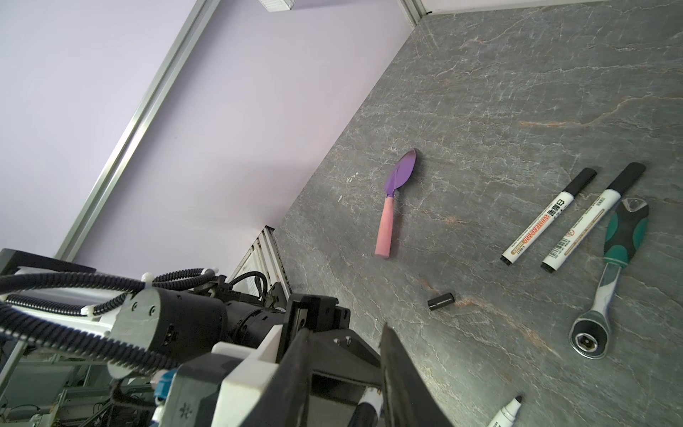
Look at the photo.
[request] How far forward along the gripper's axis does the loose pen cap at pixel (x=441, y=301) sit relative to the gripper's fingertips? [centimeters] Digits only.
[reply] 17.5
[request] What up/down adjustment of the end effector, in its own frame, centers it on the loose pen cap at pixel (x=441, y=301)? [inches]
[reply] down by 6.4
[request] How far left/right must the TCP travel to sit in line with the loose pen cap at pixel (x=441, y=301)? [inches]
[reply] right by 5.2
